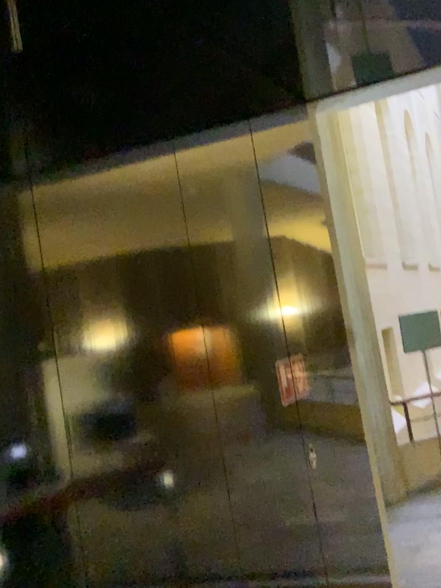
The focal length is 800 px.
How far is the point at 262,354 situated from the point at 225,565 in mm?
853

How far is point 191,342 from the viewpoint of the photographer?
214cm

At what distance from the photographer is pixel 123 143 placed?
6.71ft

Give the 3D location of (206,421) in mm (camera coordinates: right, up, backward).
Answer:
(-37, -341, -2158)

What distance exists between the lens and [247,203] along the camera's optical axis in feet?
9.23

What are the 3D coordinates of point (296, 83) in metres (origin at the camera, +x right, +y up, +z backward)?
(0.37, 1.03, -3.85)

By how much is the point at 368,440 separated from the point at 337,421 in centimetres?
51

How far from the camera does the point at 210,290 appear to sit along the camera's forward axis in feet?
7.95

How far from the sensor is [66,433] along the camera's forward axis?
5.37ft

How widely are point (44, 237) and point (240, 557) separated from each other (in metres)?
1.13

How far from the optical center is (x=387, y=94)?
374 cm

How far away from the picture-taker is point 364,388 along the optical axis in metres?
3.86

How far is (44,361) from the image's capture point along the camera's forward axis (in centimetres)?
161

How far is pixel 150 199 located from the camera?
6.94 feet

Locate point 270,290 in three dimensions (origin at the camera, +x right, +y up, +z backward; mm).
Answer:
(190, 15, -3030)
